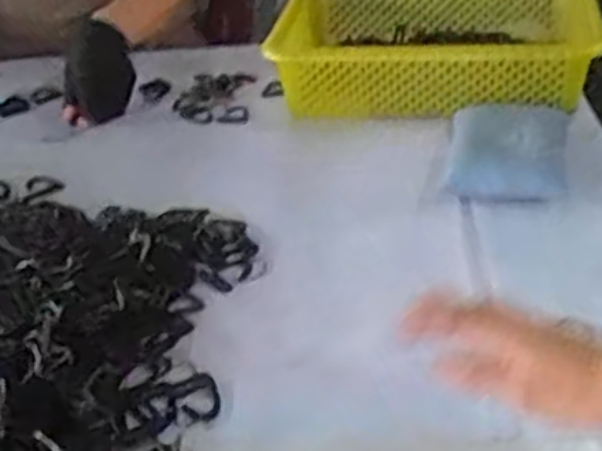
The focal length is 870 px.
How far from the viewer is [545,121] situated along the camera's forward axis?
861mm

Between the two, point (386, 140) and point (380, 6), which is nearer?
point (386, 140)

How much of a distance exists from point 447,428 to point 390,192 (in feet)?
1.007

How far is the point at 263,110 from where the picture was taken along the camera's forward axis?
0.994 metres

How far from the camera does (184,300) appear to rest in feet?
2.284

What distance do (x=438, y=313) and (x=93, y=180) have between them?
0.451 meters

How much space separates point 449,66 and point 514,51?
66mm

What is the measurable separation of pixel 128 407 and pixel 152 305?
0.107 meters

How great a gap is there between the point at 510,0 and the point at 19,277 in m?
0.707

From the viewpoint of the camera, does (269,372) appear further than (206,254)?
No

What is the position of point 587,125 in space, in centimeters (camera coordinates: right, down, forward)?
(29.9, -10.4, 92.8)

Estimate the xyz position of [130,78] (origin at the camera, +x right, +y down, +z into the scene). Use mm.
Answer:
(-210, -181, 1075)

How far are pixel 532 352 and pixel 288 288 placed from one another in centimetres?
26.5

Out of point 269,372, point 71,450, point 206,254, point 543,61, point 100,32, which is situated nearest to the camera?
point 71,450

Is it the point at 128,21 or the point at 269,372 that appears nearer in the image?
the point at 269,372

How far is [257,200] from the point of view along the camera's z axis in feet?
2.757

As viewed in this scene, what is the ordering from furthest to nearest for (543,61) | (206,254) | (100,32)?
(100,32) > (543,61) > (206,254)

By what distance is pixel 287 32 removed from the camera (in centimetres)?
101.9

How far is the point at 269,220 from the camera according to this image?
81.4 centimetres

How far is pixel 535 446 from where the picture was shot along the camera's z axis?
0.552 meters

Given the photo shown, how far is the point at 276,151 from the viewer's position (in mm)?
922

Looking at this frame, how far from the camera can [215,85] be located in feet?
3.446

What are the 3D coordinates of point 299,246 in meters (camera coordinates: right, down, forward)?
(-0.001, 0.018, 0.773)
